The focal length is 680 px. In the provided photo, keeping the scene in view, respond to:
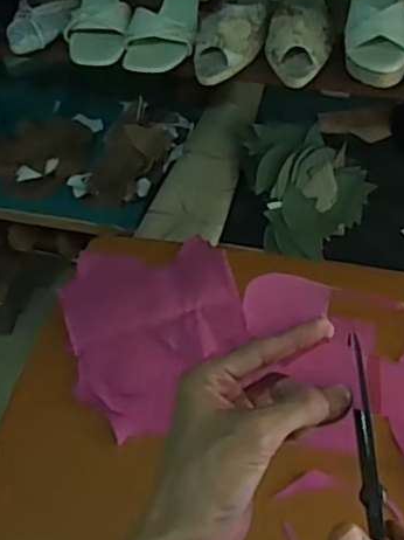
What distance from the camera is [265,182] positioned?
3.349ft

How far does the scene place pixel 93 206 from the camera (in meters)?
1.114

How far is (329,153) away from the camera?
1.056 metres

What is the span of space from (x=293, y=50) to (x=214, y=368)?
574 mm

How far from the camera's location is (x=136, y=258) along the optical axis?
0.923m

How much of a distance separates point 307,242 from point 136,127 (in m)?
0.347

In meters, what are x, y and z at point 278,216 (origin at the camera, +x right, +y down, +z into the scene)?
(0.117, -0.082, 1.030)

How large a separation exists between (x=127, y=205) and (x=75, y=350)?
320mm

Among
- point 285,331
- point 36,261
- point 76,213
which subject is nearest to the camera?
point 285,331

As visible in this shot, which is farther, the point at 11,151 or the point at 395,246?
the point at 11,151

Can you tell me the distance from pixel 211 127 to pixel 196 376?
0.718 metres

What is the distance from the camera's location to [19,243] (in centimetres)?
133.5

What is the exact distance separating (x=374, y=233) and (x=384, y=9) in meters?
0.330

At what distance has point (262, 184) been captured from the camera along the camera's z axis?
1023 millimetres

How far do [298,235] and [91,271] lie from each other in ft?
1.037

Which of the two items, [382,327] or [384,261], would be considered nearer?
[382,327]

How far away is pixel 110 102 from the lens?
123.8cm

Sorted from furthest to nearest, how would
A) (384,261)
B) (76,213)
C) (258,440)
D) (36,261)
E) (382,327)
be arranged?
(36,261) > (76,213) > (384,261) > (382,327) > (258,440)

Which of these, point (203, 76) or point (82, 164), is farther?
point (82, 164)

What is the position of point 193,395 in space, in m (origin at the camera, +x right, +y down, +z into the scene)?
(-0.005, 0.071, 0.406)

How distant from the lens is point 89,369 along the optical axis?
0.848 meters

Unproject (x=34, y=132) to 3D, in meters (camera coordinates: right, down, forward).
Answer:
(-0.286, -0.237, 1.165)

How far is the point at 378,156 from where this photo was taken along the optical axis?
1090 millimetres
